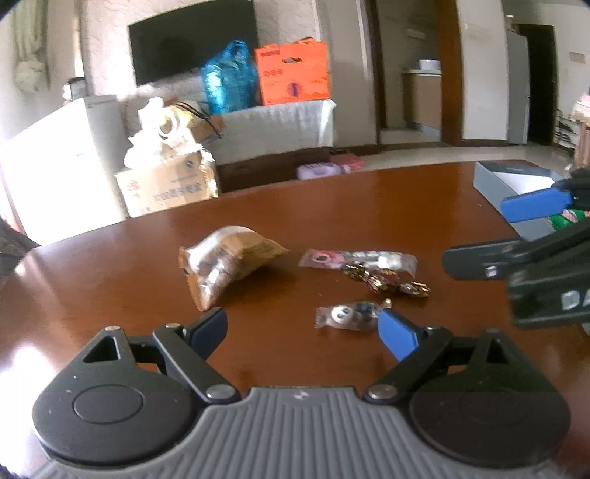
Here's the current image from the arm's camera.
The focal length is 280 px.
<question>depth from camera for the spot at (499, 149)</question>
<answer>225.8 cm</answer>
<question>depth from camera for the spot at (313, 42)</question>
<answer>125.1 cm</answer>
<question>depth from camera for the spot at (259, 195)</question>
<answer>38.9 cm</answer>
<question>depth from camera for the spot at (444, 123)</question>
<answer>233.9 cm</answer>
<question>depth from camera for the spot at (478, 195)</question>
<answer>32.6 cm</answer>
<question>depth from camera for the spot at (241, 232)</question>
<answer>21.5 cm</answer>
